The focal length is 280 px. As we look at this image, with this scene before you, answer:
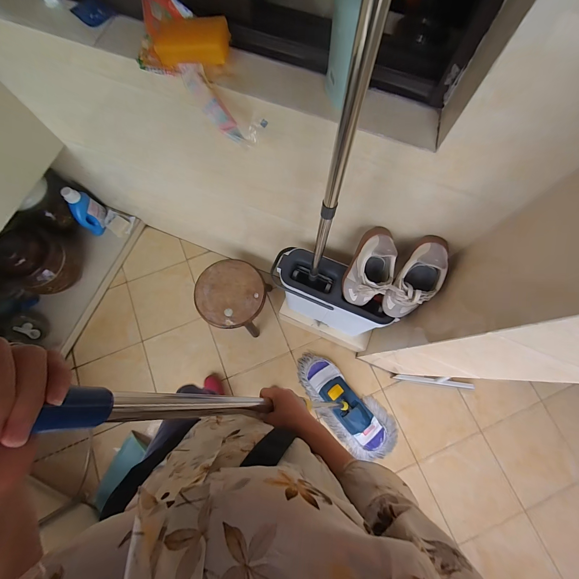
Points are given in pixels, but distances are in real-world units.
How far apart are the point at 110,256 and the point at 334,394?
1.26m

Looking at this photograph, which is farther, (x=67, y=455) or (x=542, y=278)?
(x=67, y=455)

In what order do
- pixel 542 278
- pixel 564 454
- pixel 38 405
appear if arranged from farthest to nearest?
pixel 564 454
pixel 542 278
pixel 38 405

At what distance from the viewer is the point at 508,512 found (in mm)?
1138

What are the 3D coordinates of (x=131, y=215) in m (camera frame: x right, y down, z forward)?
(-0.798, -0.373, 1.418)

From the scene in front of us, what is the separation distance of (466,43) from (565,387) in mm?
1483

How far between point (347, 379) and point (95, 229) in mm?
1412

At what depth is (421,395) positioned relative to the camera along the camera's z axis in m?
1.24

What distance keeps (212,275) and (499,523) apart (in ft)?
4.96

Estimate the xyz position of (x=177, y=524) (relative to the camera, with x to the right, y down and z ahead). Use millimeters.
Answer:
(-76, 160, 191)

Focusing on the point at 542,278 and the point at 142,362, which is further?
the point at 142,362

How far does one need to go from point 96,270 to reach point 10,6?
39.75 inches

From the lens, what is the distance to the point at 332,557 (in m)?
0.16

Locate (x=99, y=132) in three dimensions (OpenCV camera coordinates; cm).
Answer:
(-59.6, -49.4, 88.3)

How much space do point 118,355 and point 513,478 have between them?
1.80 metres

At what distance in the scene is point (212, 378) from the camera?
1.27 meters

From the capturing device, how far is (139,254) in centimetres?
144.5

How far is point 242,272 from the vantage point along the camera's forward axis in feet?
3.64

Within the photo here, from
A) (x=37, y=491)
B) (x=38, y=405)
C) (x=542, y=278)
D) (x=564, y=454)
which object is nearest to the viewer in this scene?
(x=38, y=405)

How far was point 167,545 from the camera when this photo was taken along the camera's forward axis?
0.18 meters

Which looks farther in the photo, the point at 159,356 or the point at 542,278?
the point at 159,356

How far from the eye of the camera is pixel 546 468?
118.5 centimetres

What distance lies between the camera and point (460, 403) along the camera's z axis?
124.6 centimetres
